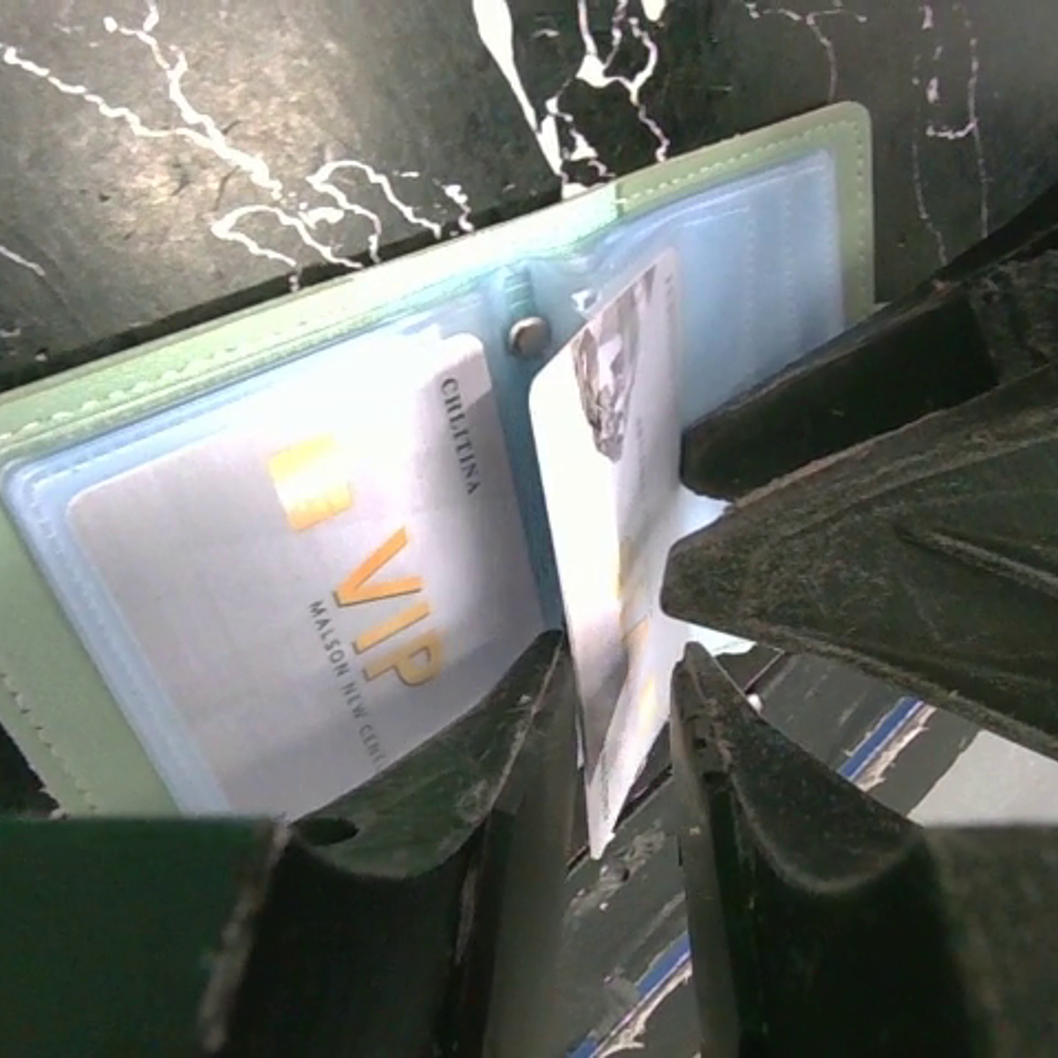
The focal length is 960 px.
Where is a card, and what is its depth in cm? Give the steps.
Location: (278, 549)
Edges: (97, 664), (517, 503)
Size in pixels = √((517 − 97)² + (664 − 503)²) = 450 px
True size ≈ 6.1 cm
Depth = focal length × true size ÷ size in pixels = 960 × 6.1 ÷ 450 = 13.0 cm
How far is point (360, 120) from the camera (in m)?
0.116
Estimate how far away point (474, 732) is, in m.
0.101
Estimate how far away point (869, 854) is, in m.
0.069
